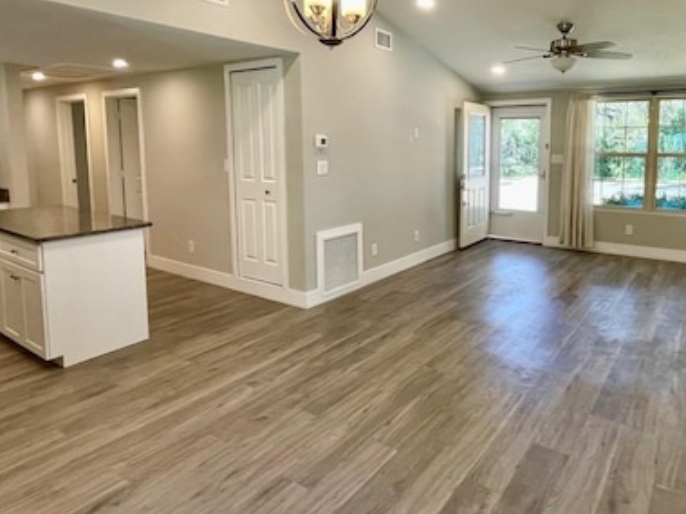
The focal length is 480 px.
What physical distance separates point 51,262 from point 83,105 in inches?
170

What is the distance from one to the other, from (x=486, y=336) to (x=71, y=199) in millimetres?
6367

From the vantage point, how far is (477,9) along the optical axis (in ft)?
13.8

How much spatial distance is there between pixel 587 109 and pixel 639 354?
12.9 feet

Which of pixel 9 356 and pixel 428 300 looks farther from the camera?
pixel 428 300

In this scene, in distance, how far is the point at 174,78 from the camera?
534 cm

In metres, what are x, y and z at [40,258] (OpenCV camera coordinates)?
(-1.90, -0.04, 3.52)

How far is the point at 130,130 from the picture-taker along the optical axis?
259 inches

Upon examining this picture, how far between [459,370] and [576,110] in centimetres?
459

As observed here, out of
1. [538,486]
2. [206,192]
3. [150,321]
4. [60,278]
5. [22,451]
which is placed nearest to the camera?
[538,486]

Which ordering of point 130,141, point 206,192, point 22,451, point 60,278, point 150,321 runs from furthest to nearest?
point 130,141 > point 206,192 > point 150,321 > point 60,278 > point 22,451

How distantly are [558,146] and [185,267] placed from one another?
5.15 metres

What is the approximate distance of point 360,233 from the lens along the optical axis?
5.07 m

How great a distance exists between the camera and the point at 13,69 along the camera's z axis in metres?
5.44

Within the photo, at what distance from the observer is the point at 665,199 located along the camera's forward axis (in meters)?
5.75

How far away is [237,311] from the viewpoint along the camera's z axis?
4666 mm

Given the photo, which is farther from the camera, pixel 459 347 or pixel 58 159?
pixel 58 159

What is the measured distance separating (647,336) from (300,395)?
268cm

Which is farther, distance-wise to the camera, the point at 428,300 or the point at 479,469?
the point at 428,300

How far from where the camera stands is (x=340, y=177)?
4.75 m

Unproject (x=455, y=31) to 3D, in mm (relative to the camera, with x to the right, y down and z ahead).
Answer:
(1230, -2463, 4833)

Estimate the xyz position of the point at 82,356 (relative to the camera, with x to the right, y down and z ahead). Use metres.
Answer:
(-1.73, 0.63, 3.80)

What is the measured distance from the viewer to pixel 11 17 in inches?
129
